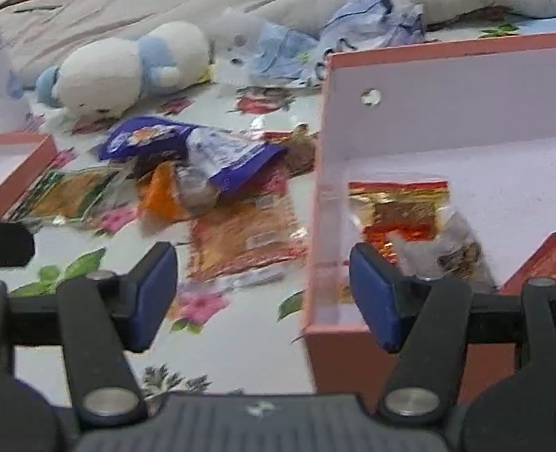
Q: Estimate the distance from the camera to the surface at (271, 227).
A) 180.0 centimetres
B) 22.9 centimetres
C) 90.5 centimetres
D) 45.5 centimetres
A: D
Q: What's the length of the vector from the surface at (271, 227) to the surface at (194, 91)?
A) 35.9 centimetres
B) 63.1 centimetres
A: A
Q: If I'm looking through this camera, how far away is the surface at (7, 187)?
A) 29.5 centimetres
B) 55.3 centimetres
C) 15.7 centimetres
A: B
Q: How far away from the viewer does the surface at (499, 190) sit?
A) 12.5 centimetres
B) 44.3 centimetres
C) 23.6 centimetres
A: B
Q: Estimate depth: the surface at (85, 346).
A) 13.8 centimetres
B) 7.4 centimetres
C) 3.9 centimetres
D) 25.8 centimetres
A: B
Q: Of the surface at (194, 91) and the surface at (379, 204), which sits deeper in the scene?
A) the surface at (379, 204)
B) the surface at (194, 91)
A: B
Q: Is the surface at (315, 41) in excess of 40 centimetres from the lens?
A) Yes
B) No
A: A
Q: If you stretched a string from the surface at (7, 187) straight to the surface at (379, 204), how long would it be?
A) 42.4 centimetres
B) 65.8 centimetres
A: A
